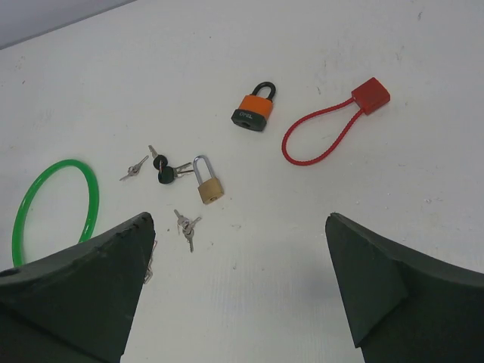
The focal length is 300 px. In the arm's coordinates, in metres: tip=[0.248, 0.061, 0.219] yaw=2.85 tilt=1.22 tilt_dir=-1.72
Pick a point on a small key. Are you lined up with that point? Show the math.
Small key: pixel (160, 162)
Going straight down, the gripper lands at: (308, 251)
Gap right in the picture: about -0.205 m
Gap up in the picture: about 0.135 m
Picture right, in the arm's axes = (cos(yaw), sin(yaw)) = (cos(2.85), sin(2.85)) = (-0.958, 0.287)
Picture up, in the arm's axes = (-sin(yaw), cos(yaw)) = (-0.287, -0.958)
Move = gap right * picture right + gap up * picture up = -0.205 * (-0.958, 0.287) + 0.135 * (-0.287, -0.958) = (0.158, -0.188) m
Goal = tip + move = (0.248, 0.061) + (0.158, -0.188) = (0.406, -0.127) m
Length of the move = sqrt(0.158^2 + (-0.188)^2) = 0.246 m
Lined up (within 0.02 m)? 0.246 >= 0.02, so no
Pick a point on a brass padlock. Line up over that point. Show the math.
Brass padlock: pixel (210, 190)
Going straight down, the gripper lands at: (308, 251)
Gap right in the picture: about -0.119 m
Gap up in the picture: about 0.081 m
Picture right, in the arm's axes = (cos(yaw), sin(yaw)) = (cos(2.85), sin(2.85)) = (-0.958, 0.287)
Picture up, in the arm's axes = (-sin(yaw), cos(yaw)) = (-0.287, -0.958)
Move = gap right * picture right + gap up * picture up = -0.119 * (-0.958, 0.287) + 0.081 * (-0.287, -0.958) = (0.091, -0.112) m
Goal = tip + move = (0.248, 0.061) + (0.091, -0.112) = (0.339, -0.051) m
Length of the move = sqrt(0.091^2 + (-0.112)^2) = 0.144 m
Lined up before the move (within 0.02 m)? 0.144 >= 0.02, so no
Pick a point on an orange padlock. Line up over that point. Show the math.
Orange padlock: pixel (251, 116)
Going straight down, the gripper lands at: (308, 251)
Gap right in the picture: about -0.056 m
Gap up in the picture: about 0.170 m
Picture right, in the arm's axes = (cos(yaw), sin(yaw)) = (cos(2.85), sin(2.85)) = (-0.958, 0.287)
Picture up, in the arm's axes = (-sin(yaw), cos(yaw)) = (-0.287, -0.958)
Move = gap right * picture right + gap up * picture up = -0.056 * (-0.958, 0.287) + 0.170 * (-0.287, -0.958) = (0.005, -0.179) m
Goal = tip + move = (0.248, 0.061) + (0.005, -0.179) = (0.253, -0.118) m
Length of the move = sqrt(0.005^2 + (-0.179)^2) = 0.179 m
Lined up before the move (within 0.02 m)? 0.179 >= 0.02, so no
